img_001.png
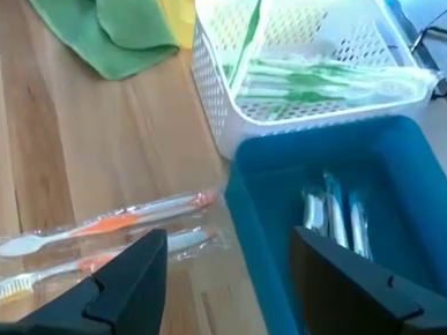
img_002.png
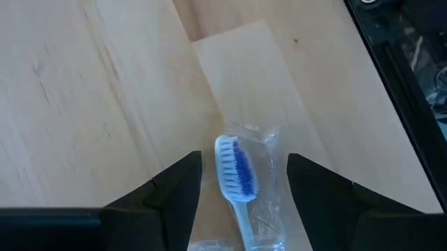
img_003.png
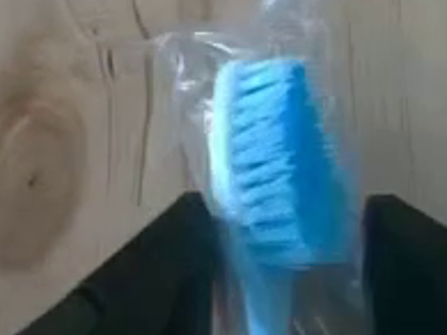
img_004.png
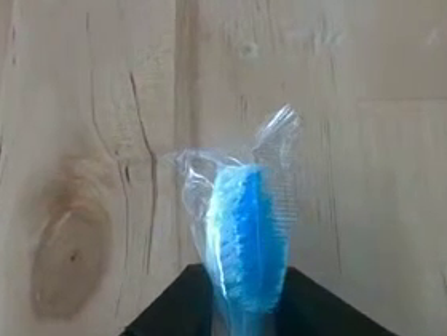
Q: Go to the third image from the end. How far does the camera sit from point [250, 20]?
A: 4.9in or so.
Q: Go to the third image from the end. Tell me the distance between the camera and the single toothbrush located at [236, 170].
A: It's 4.3in away.
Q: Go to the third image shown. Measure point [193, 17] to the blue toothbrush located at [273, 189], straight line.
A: About 1.5in apart.
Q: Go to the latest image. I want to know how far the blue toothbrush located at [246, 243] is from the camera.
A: I'd say 3.9in.
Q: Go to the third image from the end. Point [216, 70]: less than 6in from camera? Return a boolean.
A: true
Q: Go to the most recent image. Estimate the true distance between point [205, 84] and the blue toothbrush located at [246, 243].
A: 1.8in
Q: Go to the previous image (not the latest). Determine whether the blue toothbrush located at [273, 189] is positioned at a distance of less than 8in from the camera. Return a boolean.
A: true
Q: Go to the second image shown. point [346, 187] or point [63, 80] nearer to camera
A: Point [346, 187], I think.
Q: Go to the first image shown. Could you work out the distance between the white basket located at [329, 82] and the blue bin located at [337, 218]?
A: Somewhere around 4.9in.
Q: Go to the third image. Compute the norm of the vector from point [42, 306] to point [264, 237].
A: About 1.4in, straight-line.
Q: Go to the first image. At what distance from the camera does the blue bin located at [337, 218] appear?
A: It's 13.9in away.
